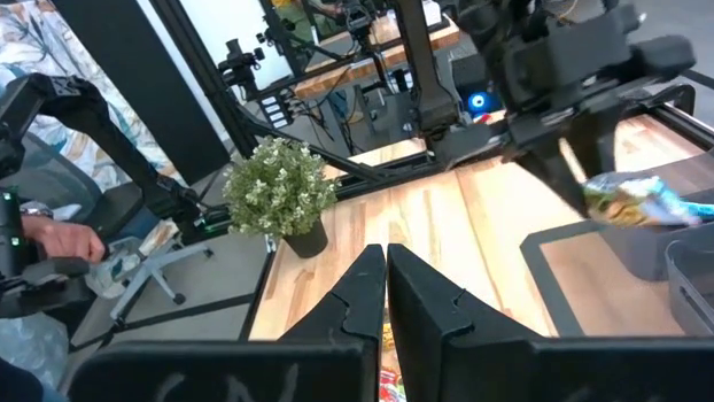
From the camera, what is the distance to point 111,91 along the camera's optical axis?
2.901 meters

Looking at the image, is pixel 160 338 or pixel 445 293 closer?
pixel 445 293

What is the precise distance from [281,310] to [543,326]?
38.0 cm

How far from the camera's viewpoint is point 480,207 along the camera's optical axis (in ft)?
2.063

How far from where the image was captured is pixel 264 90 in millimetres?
1889

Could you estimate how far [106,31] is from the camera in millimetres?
2788

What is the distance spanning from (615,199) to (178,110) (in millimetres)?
3503

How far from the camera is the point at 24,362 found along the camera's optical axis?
5.954 ft

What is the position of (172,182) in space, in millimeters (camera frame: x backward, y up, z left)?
(-833, 42, 413)

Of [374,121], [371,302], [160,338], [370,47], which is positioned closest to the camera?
[371,302]

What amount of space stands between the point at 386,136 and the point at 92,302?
2329mm

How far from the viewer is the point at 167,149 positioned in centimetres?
328.3

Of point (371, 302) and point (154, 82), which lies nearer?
point (371, 302)

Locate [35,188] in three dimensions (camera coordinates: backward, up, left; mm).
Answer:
(-1939, 63, 1695)

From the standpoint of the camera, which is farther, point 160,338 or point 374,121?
point 374,121

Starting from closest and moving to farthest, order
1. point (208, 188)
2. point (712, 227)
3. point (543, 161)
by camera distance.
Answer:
point (543, 161), point (712, 227), point (208, 188)

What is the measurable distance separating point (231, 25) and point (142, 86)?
1257mm

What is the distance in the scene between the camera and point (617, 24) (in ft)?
0.730

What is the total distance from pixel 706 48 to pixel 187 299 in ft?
11.876

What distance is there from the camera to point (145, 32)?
2892mm

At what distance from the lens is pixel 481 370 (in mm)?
50

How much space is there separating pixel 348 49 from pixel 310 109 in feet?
1.103

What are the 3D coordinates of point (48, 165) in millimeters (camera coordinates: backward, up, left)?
(-2093, 198, 1752)
